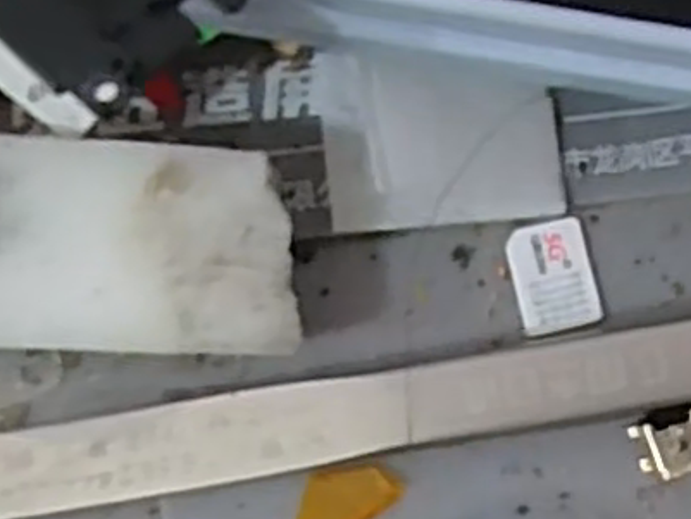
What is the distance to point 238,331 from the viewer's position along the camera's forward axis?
0.112 meters

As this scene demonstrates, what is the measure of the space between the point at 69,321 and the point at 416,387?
34mm

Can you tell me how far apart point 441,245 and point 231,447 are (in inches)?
1.25

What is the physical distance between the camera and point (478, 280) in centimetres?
12.2

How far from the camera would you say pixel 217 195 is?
0.365ft

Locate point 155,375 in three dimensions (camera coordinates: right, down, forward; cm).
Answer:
(-2.0, 1.3, 12.3)

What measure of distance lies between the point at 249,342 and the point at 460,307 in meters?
0.024

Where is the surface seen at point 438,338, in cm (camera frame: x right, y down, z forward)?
(1.1, 0.9, 12.1)

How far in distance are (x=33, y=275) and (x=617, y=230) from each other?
0.061m

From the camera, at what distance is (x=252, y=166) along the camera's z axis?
0.111 meters

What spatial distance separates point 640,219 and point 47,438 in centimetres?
6.8

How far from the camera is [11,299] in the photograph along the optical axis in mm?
112

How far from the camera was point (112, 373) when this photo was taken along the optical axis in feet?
0.404

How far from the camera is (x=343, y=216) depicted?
122mm

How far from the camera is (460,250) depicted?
12.3 centimetres

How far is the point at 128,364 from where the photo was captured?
12.3 centimetres

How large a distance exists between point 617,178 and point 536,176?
1.0 centimetres

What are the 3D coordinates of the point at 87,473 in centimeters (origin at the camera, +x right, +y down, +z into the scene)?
(-2.6, 2.2, 11.7)
